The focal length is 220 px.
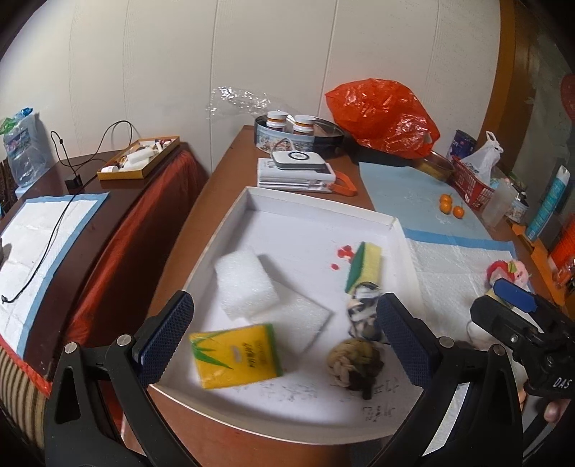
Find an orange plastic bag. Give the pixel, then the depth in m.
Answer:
(381,115), 0.472 m

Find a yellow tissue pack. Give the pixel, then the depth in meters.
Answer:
[235, 356], 0.158 meters

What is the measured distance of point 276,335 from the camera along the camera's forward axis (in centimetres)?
19.3

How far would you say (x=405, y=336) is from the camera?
0.07 m

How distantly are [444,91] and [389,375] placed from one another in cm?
96.4

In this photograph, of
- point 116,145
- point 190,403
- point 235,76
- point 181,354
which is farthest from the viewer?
point 116,145

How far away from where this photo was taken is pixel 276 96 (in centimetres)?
65.3

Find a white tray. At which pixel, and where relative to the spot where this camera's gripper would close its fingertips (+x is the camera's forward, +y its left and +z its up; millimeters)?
(316, 210), offset (214, -50, 72)

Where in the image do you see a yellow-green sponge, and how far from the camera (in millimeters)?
[365, 266], 239 millimeters

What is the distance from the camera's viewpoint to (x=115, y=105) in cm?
59.9

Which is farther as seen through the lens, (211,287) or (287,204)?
(287,204)

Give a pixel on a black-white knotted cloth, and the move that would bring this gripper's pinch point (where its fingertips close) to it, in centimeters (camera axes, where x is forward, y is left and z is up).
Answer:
(361, 313), offset (7.8, -7.9, -4.6)

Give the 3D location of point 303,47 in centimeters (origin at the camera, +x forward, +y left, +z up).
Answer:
(52.9, -6.2, 61.0)

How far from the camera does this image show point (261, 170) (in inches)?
15.24

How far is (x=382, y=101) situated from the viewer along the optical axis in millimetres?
454

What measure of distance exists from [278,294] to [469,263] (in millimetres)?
388

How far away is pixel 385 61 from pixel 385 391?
88.1 cm

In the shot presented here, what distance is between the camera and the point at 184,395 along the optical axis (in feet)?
0.48

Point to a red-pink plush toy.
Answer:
(507, 269)

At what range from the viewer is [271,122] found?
1.682ft

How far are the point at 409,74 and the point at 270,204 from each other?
0.74 meters

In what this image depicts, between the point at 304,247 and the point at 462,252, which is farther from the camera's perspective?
the point at 462,252

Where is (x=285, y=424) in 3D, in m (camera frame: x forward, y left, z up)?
(0.142, -0.001, -0.169)
